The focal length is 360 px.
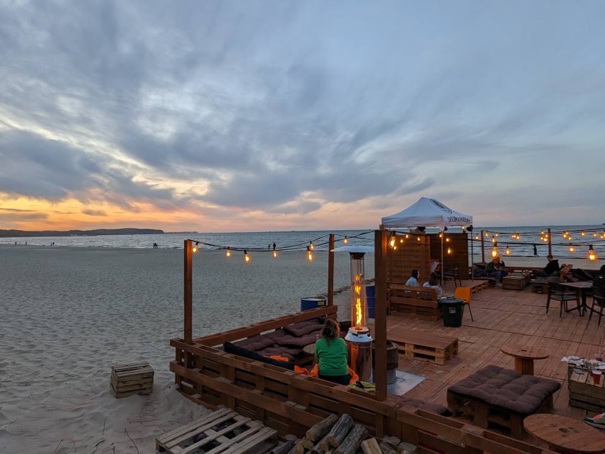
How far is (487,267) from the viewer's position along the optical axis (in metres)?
17.1

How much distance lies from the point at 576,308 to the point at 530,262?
30.1m

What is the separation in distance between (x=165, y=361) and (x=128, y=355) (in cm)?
102

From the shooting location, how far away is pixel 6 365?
732 centimetres

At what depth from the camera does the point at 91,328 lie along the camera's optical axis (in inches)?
411

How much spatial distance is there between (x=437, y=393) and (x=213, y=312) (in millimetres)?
9413

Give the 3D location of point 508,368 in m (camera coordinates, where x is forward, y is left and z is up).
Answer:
(6.55, -3.68, -2.55)

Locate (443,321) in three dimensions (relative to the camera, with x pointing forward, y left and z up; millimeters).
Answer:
(9657, -3733, -2520)

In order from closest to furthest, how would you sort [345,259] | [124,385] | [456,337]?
[124,385], [456,337], [345,259]

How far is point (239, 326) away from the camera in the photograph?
37.5 ft

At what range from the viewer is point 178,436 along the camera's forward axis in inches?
178

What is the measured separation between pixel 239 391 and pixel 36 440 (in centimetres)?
277

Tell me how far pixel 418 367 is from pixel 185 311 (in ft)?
14.4

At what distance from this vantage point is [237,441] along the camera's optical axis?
447cm

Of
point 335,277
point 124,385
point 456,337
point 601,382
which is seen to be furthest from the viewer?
point 335,277

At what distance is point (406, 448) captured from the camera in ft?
12.3

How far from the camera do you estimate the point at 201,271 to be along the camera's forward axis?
2644 cm

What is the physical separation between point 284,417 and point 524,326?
733 centimetres

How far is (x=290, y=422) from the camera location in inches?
185

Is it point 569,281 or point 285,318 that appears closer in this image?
point 285,318

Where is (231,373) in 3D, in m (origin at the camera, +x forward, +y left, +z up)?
(5.45, 1.09, -2.24)

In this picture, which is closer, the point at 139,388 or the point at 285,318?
the point at 139,388

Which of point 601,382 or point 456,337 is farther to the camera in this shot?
point 456,337
